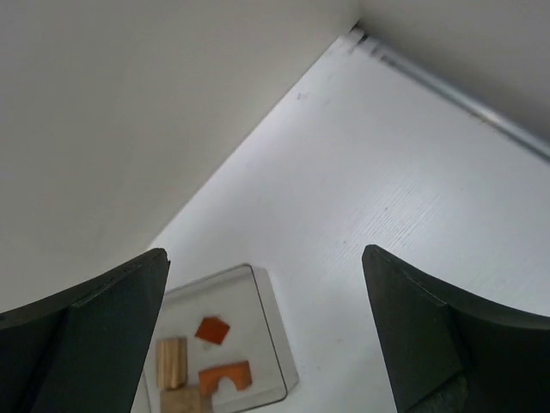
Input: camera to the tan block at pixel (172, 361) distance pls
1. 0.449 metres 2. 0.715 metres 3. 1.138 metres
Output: 1
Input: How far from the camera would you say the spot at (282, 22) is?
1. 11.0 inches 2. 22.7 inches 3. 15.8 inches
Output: 3
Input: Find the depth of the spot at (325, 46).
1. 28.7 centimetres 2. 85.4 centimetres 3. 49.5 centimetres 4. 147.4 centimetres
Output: 3
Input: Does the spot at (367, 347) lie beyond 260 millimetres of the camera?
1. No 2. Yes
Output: 2
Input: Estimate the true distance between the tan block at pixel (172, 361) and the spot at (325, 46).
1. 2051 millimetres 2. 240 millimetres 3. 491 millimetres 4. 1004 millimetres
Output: 3
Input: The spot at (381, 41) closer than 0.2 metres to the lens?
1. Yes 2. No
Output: 2
